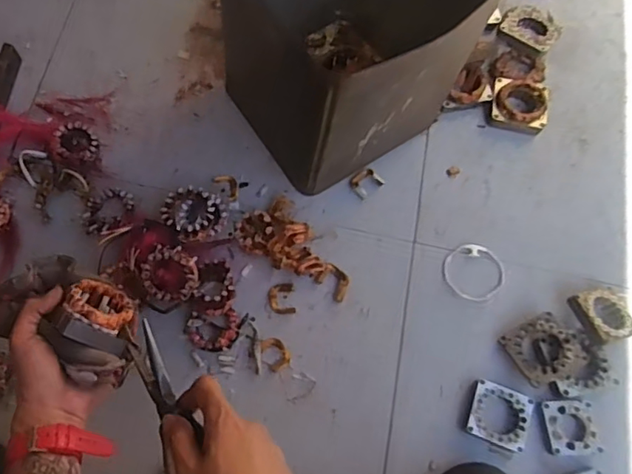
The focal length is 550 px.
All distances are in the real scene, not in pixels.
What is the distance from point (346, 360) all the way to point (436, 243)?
0.674ft

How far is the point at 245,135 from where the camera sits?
811 mm

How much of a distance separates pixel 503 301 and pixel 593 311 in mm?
100

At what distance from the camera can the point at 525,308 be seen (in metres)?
0.77

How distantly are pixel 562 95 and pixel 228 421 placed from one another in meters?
0.74

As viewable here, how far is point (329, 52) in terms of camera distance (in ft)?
2.74

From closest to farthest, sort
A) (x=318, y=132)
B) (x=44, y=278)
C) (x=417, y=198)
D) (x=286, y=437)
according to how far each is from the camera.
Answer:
(x=44, y=278) → (x=318, y=132) → (x=286, y=437) → (x=417, y=198)

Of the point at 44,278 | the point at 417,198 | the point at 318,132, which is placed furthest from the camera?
the point at 417,198

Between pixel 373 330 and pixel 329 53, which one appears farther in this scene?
pixel 329 53

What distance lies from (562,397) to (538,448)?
0.224ft

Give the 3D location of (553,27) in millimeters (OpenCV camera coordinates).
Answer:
(347, -319, 896)

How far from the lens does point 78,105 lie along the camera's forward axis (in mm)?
782

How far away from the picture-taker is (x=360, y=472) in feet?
2.27

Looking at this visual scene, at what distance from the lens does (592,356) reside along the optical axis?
762 mm

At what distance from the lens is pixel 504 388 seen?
733 mm

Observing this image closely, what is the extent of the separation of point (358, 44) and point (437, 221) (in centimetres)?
29.7

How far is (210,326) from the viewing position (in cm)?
70.1

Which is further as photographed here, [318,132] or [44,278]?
[318,132]

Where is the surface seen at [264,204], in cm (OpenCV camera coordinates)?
(-7.8, -4.8, 77.7)

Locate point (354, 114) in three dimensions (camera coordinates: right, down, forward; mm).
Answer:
(36, -131, 594)

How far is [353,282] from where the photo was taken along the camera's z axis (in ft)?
2.51

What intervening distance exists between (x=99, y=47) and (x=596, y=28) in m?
0.79

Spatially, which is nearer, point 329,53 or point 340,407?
point 340,407
